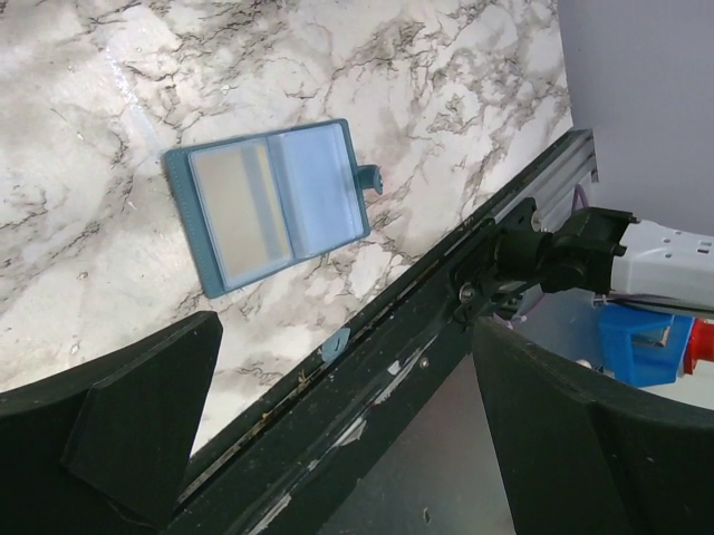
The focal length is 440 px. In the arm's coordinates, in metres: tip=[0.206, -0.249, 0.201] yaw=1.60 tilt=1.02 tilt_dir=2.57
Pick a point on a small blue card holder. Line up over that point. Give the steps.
Small blue card holder: pixel (269, 201)
Where the gripper would land: (159, 281)
Offset right in the picture ≈ 0.078 m
Offset up in the picture ≈ 0.055 m
Picture right, in the arm's axes = (cos(yaw), sin(yaw)) = (cos(1.60), sin(1.60)) = (-0.029, 1.000)
Picture up, in the arm's axes = (-sin(yaw), cos(yaw)) = (-1.000, -0.029)
Move = offset right * picture right + offset up * picture up = 0.078 * (-0.029, 1.000) + 0.055 * (-1.000, -0.029) = (-0.057, 0.076) m
Target = tip + move = (0.206, -0.249) + (-0.057, 0.076) = (0.149, -0.173) m
Distance to move = sqrt((-0.057)^2 + 0.076^2) = 0.095 m
Already lined up (within 0.02 m)? 0.095 >= 0.02, so no
